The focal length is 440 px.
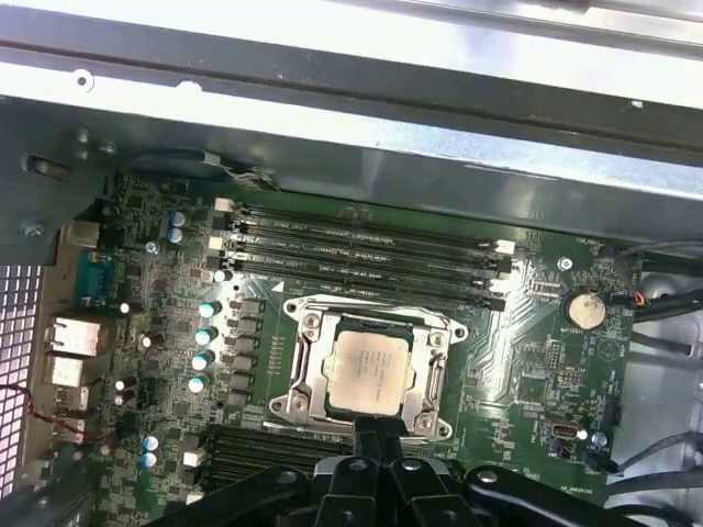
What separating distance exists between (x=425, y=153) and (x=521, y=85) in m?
0.024

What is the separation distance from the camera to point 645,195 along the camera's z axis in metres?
0.098

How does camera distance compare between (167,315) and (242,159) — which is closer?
(242,159)

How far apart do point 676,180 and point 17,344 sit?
0.833ft

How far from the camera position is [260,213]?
242 millimetres

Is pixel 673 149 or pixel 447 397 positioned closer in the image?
pixel 673 149

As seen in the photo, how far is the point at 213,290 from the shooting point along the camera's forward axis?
0.246 meters

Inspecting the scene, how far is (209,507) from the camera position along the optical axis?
0.306 feet

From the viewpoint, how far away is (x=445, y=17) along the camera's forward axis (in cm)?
25.4

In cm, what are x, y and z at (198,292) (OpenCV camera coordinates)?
(-8.6, 1.3, 24.6)

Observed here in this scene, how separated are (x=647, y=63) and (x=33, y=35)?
14.3 centimetres

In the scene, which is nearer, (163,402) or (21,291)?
(21,291)

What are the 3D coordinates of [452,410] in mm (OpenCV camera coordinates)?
(58, 80, 247)

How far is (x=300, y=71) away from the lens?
3.60 inches

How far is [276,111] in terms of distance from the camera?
0.093m

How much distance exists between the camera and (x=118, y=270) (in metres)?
0.246

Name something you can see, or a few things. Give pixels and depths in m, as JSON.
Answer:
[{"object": "motherboard", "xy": [527, 363], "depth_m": 0.246}, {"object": "cpu", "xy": [370, 370], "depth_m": 0.238}]

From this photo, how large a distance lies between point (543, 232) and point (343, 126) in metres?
0.180
